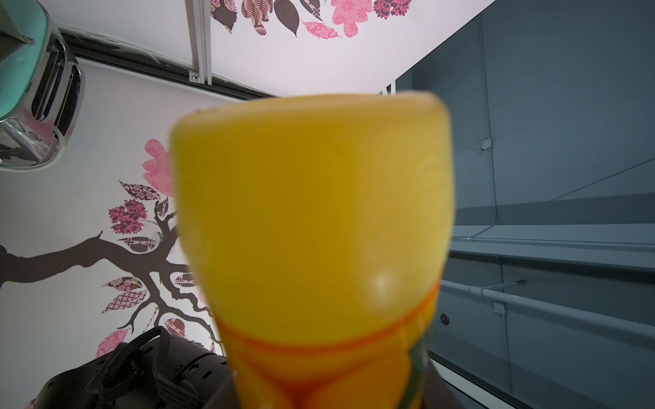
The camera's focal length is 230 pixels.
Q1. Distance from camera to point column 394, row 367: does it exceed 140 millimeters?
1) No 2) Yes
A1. 1

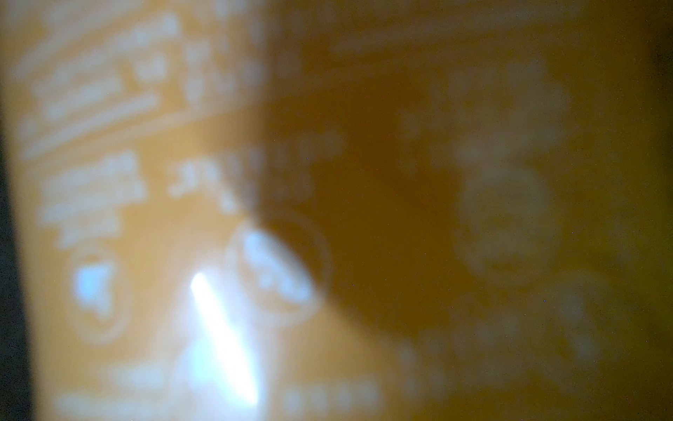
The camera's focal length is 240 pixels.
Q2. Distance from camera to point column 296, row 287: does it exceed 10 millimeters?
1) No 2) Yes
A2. 2

